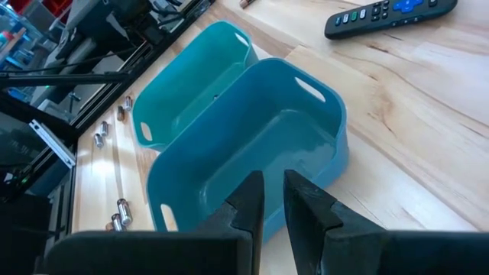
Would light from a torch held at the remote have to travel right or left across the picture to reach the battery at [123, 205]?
Left
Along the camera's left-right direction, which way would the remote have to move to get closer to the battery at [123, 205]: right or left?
Left
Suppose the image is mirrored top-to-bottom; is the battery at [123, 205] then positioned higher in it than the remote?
Yes
